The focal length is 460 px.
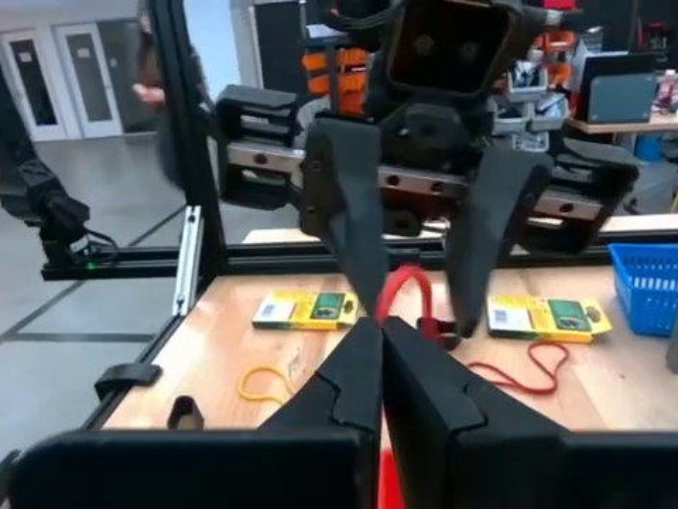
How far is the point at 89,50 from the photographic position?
4.634m

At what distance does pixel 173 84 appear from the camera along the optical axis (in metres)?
0.561

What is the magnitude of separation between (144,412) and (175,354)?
0.089 meters

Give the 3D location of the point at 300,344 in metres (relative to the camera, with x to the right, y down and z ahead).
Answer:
(-0.042, 0.097, 0.494)

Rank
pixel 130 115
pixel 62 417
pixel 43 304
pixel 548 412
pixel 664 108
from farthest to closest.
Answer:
pixel 130 115 → pixel 43 304 → pixel 664 108 → pixel 62 417 → pixel 548 412

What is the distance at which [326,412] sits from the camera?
0.202 feet

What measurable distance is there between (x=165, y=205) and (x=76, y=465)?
12.302 ft

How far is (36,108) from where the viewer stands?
479.2 centimetres

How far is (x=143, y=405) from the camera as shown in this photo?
0.421 metres

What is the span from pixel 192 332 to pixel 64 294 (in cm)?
246.6

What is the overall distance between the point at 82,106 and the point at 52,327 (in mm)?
3524

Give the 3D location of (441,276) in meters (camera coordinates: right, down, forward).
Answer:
(0.138, 0.029, 0.618)

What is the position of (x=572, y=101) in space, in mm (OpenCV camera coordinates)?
(1032, -677, 2019)

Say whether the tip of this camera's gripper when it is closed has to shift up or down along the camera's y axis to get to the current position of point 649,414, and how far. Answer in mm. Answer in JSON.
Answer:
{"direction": "down", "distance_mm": 110}

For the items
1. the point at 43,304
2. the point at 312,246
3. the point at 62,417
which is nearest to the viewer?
the point at 312,246

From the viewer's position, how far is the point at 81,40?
4.591 metres

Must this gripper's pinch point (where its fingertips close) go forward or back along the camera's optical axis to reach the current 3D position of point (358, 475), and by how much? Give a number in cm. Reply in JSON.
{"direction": "back", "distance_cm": 7.4}

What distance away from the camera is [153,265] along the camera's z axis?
682 mm

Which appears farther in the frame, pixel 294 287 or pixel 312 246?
pixel 312 246

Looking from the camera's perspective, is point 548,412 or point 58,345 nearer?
point 548,412

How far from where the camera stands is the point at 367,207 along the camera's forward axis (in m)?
0.174

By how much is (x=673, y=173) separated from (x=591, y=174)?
3992 mm

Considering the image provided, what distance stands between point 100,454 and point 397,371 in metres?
0.057

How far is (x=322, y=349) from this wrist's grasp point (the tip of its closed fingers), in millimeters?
383

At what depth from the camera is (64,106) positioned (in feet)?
15.781

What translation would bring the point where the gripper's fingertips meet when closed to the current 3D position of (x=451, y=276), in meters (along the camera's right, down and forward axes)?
(0.035, -0.010, 0.072)

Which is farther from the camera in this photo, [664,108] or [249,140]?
[664,108]
